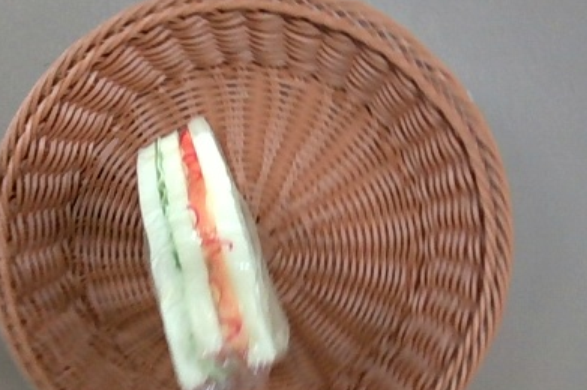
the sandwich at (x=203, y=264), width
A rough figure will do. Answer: 0.05 metres
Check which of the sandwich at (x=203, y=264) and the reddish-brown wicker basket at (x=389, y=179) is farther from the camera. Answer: The reddish-brown wicker basket
